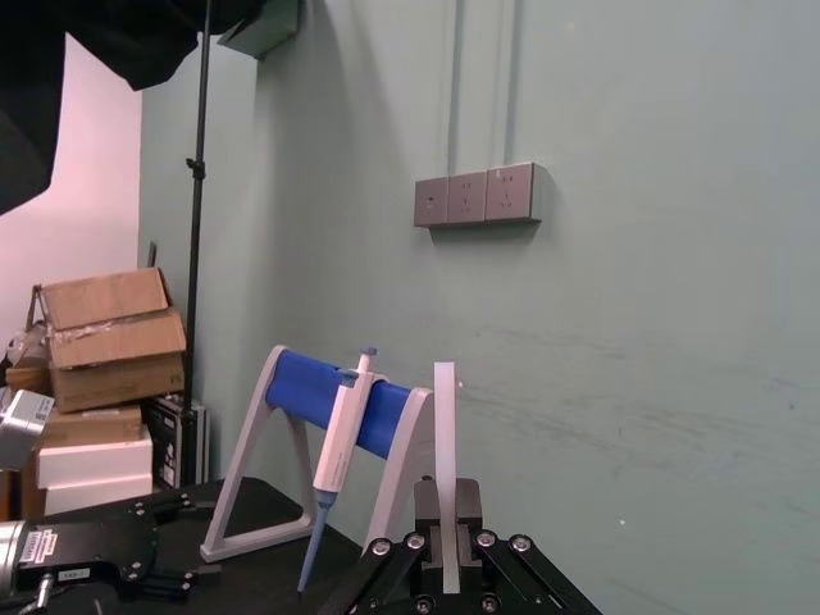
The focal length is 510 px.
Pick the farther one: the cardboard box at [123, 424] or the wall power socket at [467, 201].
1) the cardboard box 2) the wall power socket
1

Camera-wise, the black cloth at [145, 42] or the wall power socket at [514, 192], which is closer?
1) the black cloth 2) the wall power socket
2

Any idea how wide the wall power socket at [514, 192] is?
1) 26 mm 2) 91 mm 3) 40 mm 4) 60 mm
2

